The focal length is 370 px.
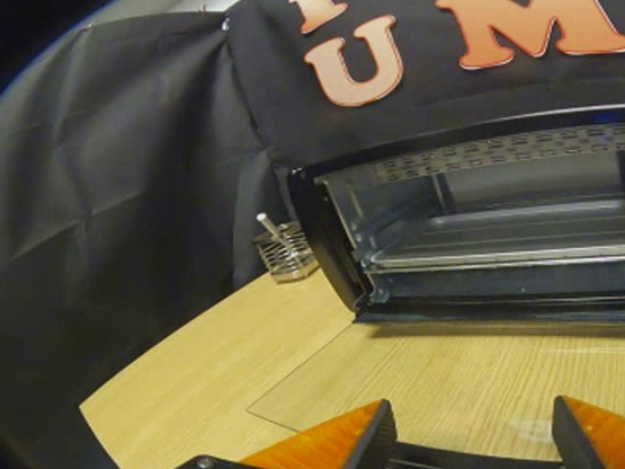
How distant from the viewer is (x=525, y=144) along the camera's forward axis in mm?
203

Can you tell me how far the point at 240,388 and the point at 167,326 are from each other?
885mm

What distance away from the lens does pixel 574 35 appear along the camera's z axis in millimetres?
533

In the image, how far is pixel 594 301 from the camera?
20.6 cm

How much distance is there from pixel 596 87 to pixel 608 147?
2.022ft

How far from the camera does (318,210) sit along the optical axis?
34.8cm

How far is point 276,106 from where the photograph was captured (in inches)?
48.26

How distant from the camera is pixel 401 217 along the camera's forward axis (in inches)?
16.67

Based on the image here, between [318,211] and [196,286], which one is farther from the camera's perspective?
[196,286]

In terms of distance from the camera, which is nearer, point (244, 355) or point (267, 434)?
point (267, 434)

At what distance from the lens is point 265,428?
0.921ft

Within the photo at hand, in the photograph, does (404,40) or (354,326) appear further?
(404,40)

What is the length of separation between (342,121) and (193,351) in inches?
32.33

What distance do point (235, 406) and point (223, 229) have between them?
3.419 feet

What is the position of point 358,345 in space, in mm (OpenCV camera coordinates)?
(43, 129, 361)

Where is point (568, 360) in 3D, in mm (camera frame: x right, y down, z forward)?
(176, 104, 200)

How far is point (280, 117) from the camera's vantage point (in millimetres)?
1237
